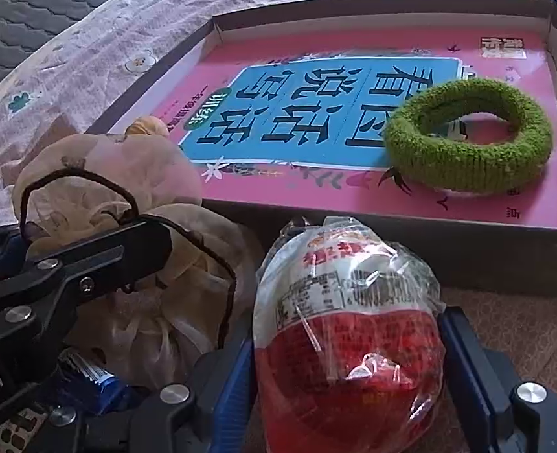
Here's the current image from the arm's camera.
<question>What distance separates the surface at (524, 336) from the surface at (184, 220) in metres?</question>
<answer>0.12 m</answer>
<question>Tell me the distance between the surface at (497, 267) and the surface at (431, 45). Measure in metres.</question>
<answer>0.19 m</answer>
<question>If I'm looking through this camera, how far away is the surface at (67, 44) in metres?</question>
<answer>0.54 m</answer>
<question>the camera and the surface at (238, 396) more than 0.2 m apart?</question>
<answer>no</answer>
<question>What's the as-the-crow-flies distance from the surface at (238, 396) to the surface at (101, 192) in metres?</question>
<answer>0.08 m</answer>
